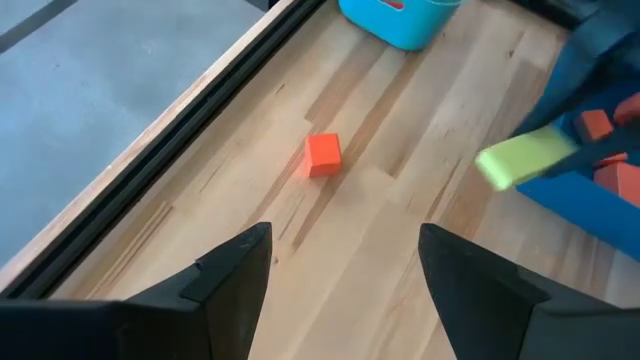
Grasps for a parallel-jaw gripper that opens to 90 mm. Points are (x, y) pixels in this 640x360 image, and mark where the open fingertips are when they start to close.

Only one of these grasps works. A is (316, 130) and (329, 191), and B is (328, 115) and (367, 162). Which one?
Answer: A

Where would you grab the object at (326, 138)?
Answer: [[293, 161], [347, 158]]

